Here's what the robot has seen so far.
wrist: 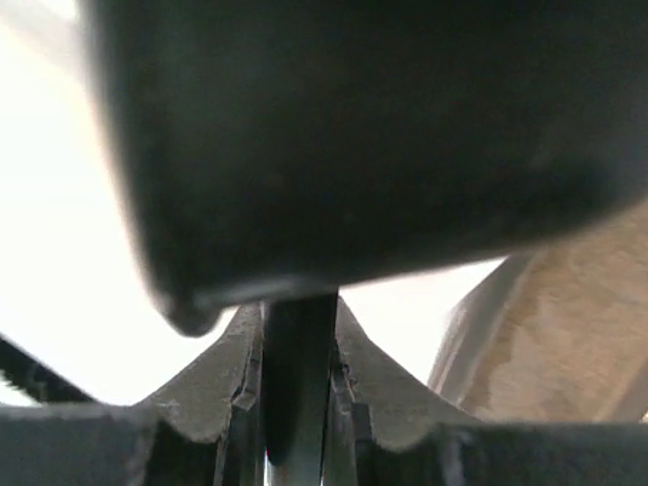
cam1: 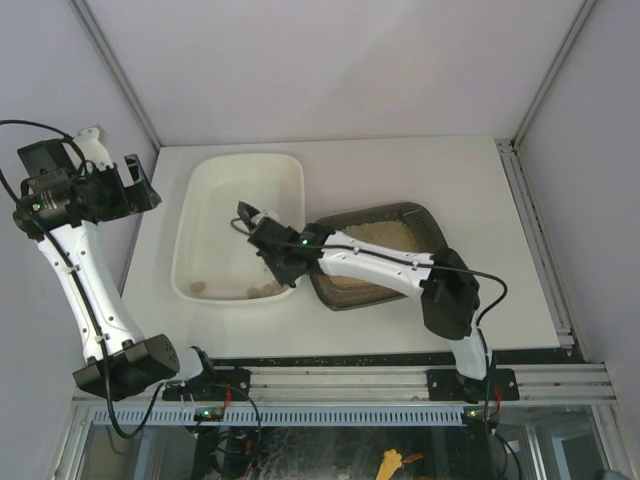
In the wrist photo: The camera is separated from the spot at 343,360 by 10 centimetres.
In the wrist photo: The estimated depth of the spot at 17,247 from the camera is 26 centimetres.
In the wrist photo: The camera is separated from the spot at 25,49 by 23 centimetres.
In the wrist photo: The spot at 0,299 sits 27 centimetres from the camera.
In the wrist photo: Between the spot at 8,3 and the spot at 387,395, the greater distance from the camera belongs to the spot at 8,3.
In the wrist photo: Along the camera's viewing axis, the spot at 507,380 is 19 centimetres out.
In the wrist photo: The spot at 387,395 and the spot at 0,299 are 25 centimetres apart.
